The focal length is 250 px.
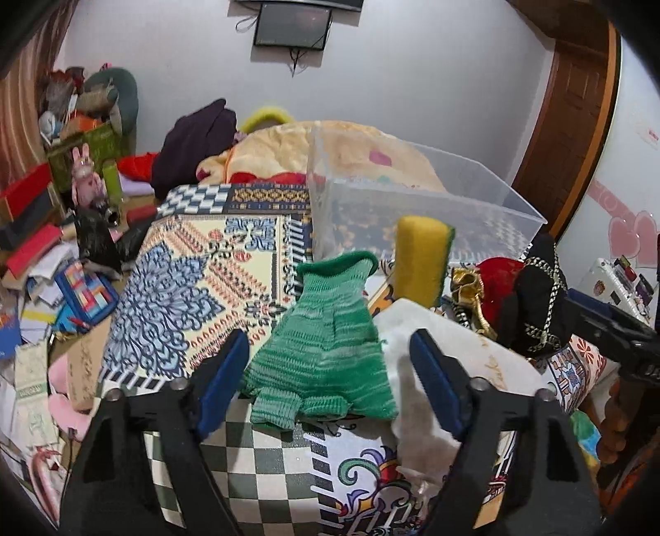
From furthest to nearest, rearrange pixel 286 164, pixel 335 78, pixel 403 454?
pixel 335 78
pixel 286 164
pixel 403 454

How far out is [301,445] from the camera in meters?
0.108

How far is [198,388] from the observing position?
0.219 feet

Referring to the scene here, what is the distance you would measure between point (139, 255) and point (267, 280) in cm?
13.3

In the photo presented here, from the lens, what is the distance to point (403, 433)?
10.0 centimetres

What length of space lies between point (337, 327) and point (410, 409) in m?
0.056

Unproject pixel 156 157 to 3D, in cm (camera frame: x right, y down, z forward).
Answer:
(-56.5, -35.3, 62.5)

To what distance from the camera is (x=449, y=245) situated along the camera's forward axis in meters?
0.159

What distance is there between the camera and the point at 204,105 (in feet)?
3.821

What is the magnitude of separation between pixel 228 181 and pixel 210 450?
60.3 centimetres

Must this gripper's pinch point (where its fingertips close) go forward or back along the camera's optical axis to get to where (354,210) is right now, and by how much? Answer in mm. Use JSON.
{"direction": "forward", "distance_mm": 47}

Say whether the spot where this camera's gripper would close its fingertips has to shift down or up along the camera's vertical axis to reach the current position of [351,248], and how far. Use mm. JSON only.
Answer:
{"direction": "up", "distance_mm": 49}

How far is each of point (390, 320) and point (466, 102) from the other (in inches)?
79.04

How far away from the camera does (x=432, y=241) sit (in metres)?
0.158

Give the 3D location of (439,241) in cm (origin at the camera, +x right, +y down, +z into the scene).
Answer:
(7.3, -1.7, 15.8)

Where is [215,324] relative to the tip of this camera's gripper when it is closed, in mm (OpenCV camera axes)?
(-76, 4, 23)

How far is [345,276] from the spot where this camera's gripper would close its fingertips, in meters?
0.037

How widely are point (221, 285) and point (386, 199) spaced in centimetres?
13.7

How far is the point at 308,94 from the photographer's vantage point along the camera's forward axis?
4.172 ft

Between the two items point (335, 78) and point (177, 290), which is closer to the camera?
point (177, 290)

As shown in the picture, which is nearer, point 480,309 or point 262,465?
point 262,465

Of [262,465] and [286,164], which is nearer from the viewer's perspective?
[262,465]

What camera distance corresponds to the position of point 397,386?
0.378 ft

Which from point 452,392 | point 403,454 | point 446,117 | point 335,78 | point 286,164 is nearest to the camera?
point 452,392

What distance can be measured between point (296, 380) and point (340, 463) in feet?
0.177

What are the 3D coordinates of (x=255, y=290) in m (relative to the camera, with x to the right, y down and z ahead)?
(-0.055, 0.017, 0.181)

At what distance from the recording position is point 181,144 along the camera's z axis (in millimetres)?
638
